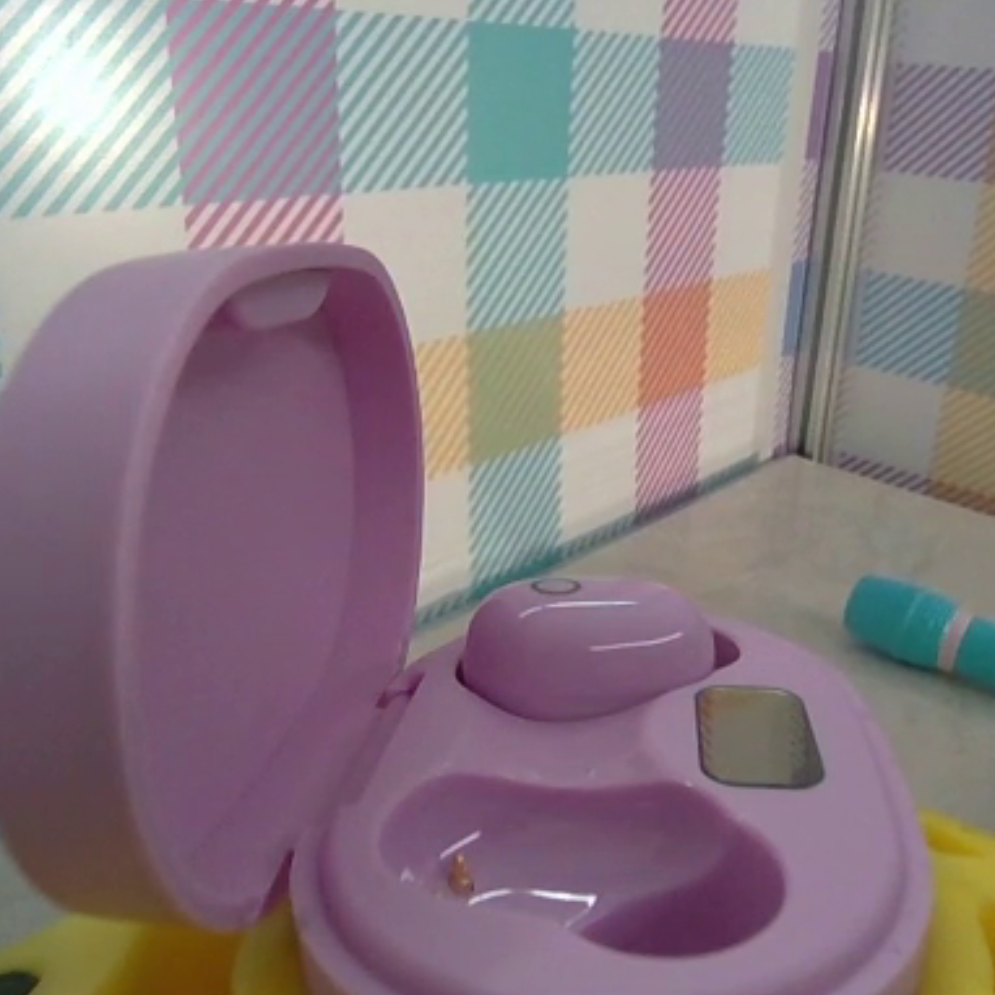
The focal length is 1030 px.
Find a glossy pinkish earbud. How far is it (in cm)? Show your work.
Position in the image: (558, 649)
Endpoints: (464, 649), (714, 649)
Apparent span = 714 - 464 = 250 px
Real span ≈ 2.2 cm
Distance from the camera = focal length · real span / apparent span = 1030 · 2.2 / 250 = 9.1 cm
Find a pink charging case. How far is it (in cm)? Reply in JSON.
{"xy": [600, 850], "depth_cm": 7.0}
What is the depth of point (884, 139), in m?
0.889
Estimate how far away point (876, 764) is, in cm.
7.6
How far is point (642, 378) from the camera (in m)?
0.778
